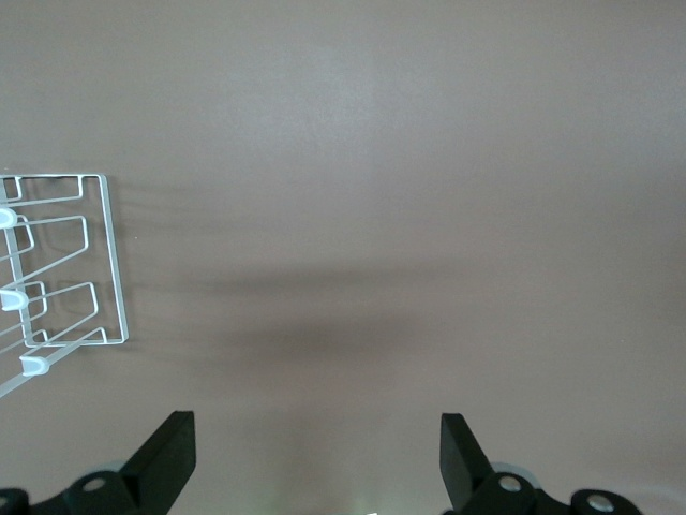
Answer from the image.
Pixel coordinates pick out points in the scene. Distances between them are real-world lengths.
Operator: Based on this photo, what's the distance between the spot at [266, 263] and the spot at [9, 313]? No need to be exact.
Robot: about 35 cm
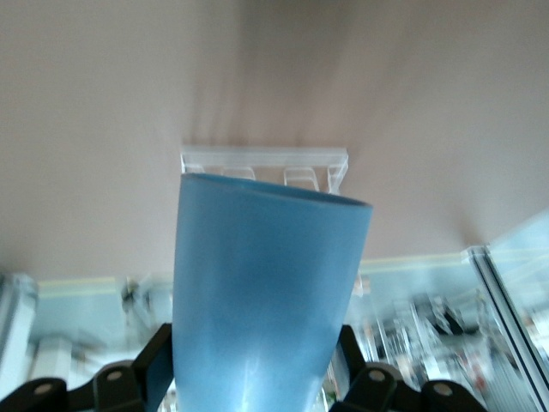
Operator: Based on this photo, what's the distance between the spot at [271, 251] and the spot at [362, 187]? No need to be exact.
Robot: about 46 cm
